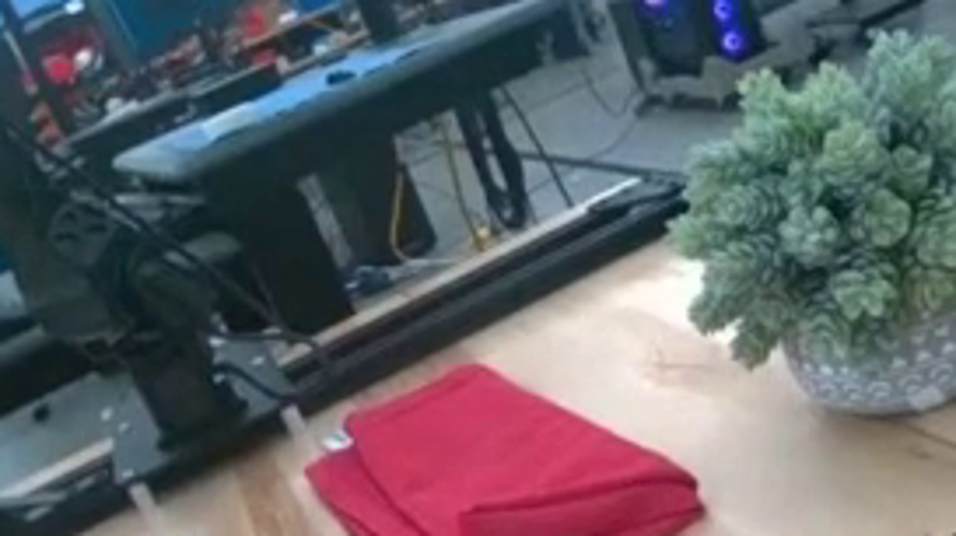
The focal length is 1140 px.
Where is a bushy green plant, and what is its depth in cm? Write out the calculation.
Location: (859, 225)
Opposite edges: (821, 69), (906, 329)
Apparent size = sqrt((906 - 821)**2 + (329 - 69)**2) = 274 px
Real size ~ 10.5 cm
Depth = focal length * real size / apparent size = 1140 * 10.5 / 274 = 43.7 cm
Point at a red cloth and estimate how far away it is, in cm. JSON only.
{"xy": [499, 502], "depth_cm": 46.8}
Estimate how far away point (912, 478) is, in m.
0.431
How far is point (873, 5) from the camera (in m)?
4.459
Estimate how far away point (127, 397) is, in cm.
88.6
